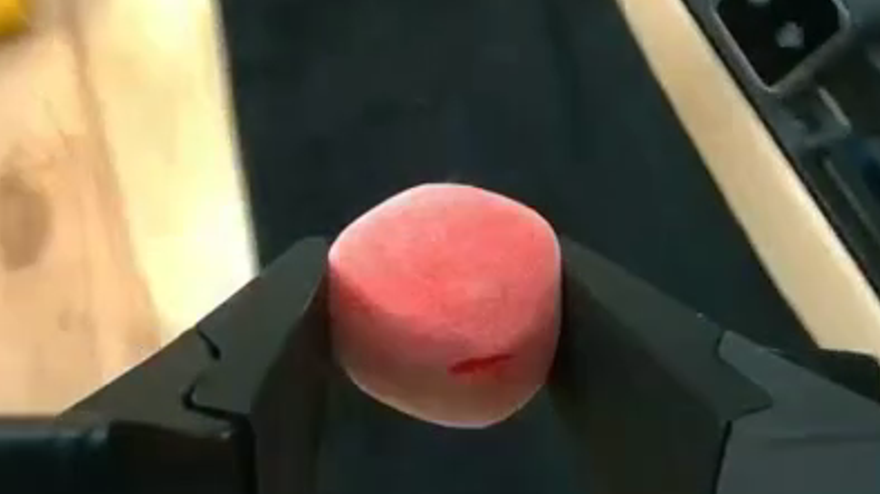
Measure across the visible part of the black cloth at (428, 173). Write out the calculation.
Real size ≈ 14.3 cm
Endpoints: (253, 207), (681, 125)
Size in the image = √((681 − 253)² + (207 − 125)²) = 436 px
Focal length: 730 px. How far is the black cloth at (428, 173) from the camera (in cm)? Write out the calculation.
Distance = focal length × real size / size in the image = 730 × 14.3 / 436 = 23.9 cm
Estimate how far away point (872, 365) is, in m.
0.206
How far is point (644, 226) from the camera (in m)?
0.222
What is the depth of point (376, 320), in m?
0.089
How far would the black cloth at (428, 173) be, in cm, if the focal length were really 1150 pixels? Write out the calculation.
Distance = focal length × real size / size in the image = 1150 × 14.3 / 436 = 37.7 cm
